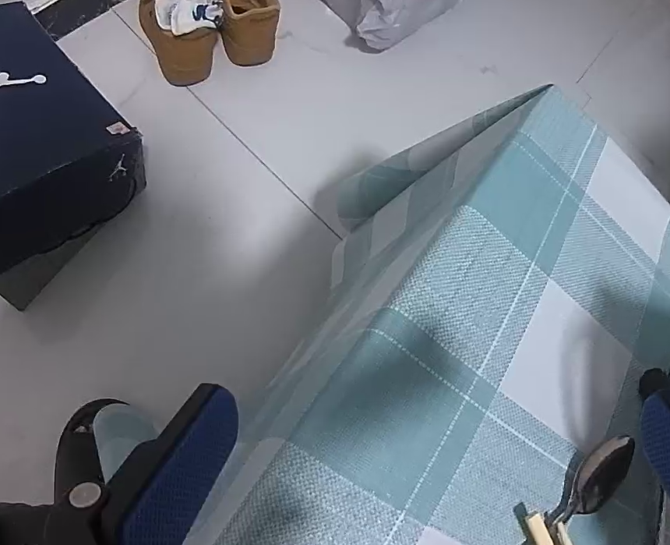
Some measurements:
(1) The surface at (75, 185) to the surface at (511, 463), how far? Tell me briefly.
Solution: ~473 millimetres
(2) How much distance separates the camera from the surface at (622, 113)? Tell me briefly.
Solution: Somewhere near 1040 millimetres.
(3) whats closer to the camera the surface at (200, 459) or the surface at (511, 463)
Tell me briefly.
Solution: The surface at (200, 459) is closer to the camera.
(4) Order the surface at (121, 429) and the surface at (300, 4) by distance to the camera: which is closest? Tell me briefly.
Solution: The closer one is the surface at (121, 429).
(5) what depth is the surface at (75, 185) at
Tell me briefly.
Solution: It's roughly 453 millimetres from the lens.
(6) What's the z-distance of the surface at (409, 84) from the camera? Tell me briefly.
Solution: Its depth is about 822 millimetres.
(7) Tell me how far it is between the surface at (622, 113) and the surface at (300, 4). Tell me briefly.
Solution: Around 853 millimetres, point to point.
